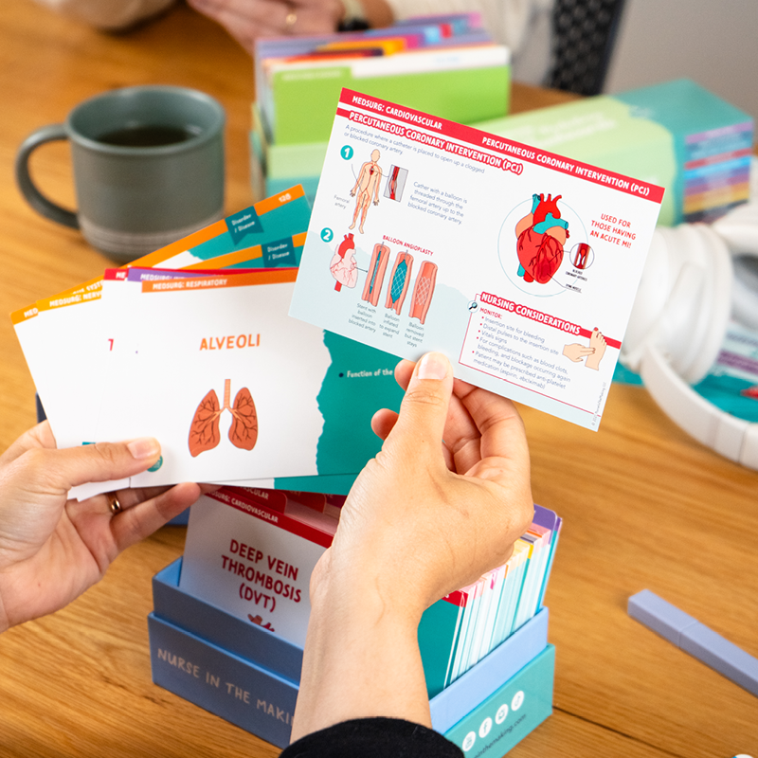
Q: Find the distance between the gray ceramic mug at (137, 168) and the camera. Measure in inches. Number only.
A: 28.2
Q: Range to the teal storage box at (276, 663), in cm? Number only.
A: 52.4
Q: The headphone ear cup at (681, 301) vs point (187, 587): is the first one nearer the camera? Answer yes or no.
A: No.
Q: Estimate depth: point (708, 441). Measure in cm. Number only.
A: 67.3
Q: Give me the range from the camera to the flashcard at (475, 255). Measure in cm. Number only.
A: 49.9
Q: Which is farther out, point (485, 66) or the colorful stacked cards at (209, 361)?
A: point (485, 66)
